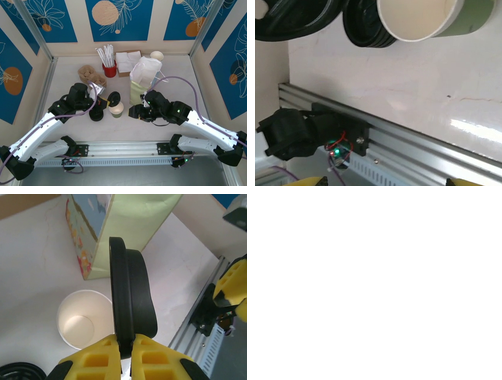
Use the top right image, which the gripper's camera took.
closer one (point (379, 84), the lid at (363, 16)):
the lid at (363, 16)
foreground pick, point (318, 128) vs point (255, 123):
point (318, 128)
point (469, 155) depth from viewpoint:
0.299m
